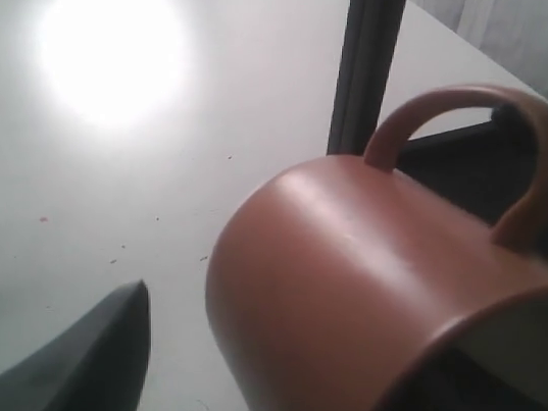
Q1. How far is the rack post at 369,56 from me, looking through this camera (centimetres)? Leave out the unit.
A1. 19.7

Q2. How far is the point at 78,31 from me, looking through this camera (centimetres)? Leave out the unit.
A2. 69.9

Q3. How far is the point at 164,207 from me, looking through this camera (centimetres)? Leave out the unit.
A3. 45.8

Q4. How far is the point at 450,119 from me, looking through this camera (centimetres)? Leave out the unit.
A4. 55.2

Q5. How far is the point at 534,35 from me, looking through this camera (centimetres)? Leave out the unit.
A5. 77.1

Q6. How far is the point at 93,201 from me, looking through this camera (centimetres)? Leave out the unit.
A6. 46.3

